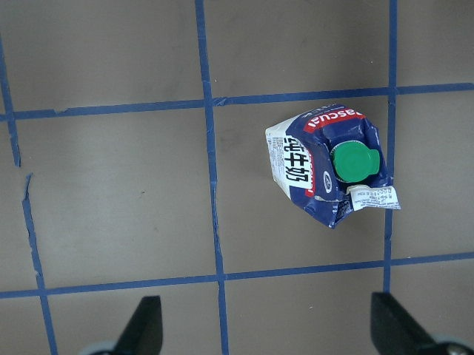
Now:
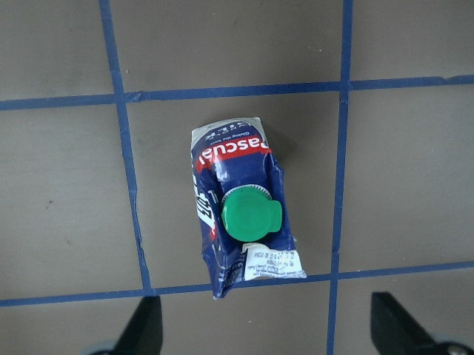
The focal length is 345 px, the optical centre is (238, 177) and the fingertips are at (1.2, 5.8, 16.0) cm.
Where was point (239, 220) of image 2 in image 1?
[347, 166]
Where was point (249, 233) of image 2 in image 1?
[355, 175]
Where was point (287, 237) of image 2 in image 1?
[385, 176]
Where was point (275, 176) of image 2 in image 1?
[371, 133]
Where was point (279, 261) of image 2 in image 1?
[379, 196]
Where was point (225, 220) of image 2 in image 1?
[336, 165]
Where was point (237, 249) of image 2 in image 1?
[343, 191]
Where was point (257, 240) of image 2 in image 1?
[361, 181]
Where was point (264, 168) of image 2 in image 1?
[361, 129]
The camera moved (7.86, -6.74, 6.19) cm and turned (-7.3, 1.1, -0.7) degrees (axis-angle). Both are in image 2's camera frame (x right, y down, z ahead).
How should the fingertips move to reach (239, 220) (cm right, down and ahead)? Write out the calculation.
In image 1: (347, 166)
Lens distortion: small
Without the rotation = (347, 166) rotated by (7.3, -1.1, 0.7) degrees = (341, 123)
Shift in x = 341 - 239 = 102 px
Pixels from centre = 341 - 238 = 103 px
Depth = (focal length * move right - pixels from centre * move ahead) / shift = (345 * 7.86 - 103 * 6.19) / 102 = (2711.7 - 637.57) / 102 = 2074.13 / 102 = 20.3 cm
Right of the camera = (x - centre x) * depth / focal length = (239 - 238) * 20.3 / 345 = 0.1 cm
Down from the camera = (y - centre y) * depth / focal length = (220 - 177) * 20.3 / 345 = 2.5 cm
Offset = (right, down, depth) - fingertips = (0.1, 2.5, 20.3) - (1.2, 5.8, 16.0) = (-1.1, -3.3, 4.3) cm
If I closed now, would that point be between the fingertips? no
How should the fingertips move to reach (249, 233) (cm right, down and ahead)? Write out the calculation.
In image 1: (355, 175)
Lens distortion: small
Without the rotation = (355, 175) rotated by (7.3, -1.1, 0.7) degrees = (349, 132)
Shift in y = 132 - 233 = -101 px
Pixels from centre = 132 - 177 = -45 px
Depth = (focal length * move down - pixels from centre * move ahead) / shift = (345 * (-6.74) - (-45) * 6.19) / (-101) = (-2325.3 - (-278.55)) / (-101) = -2046.75 / (-101) = 20.3 cm
Right of the camera = (x - centre x) * depth / focal length = (249 - 238) * 20.3 / 345 = 0.6 cm
Down from the camera = (y - centre y) * depth / focal length = (233 - 177) * 20.3 / 345 = 3.3 cm
Offset = (right, down, depth) - fingertips = (0.6, 3.3, 20.3) - (1.2, 5.8, 16.0) = (-0.6, -2.5, 4.3) cm
If I closed now, would that point be between the fingertips? no
